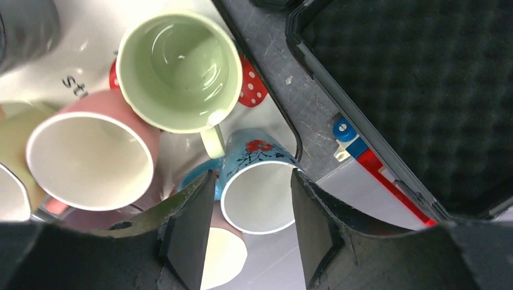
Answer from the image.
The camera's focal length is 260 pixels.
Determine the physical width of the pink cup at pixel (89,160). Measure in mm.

82 mm

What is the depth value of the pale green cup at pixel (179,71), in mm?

265 mm

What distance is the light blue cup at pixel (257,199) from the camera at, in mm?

268 mm

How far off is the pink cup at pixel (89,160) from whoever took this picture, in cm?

22.9 cm

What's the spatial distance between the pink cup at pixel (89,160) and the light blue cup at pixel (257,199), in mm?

159 mm

